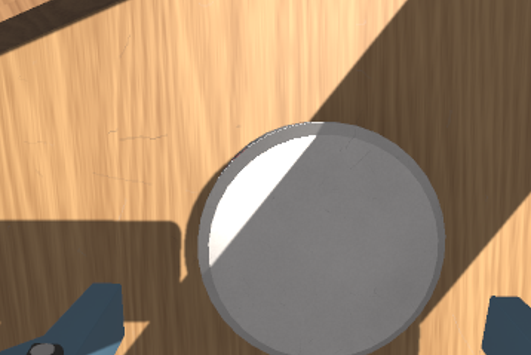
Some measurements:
**Question:** Tell me how far the end effector's fingertips are from the can.
**Answer:** 32 millimeters

**Question:** how about the spot at pixel (106, 164), up or down from the gripper axis in the gripper cam?
**Answer:** up

**Question:** Work out how far left or right the spot at pixel (106, 164) is from the claw.
**Answer:** 74 millimeters to the left

**Question:** Forward gap along the tool axis between gripper tips and the spot at pixel (106, 164)?
**Answer:** 64 millimeters

